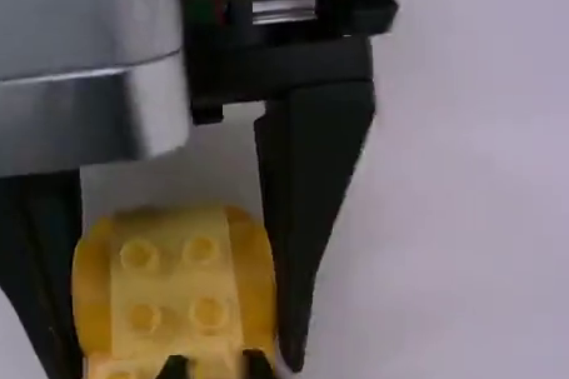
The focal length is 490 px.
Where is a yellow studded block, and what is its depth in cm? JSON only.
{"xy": [171, 282], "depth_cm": 11.2}
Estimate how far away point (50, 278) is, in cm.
12.0
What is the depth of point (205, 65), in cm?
9.8
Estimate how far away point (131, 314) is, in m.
0.109
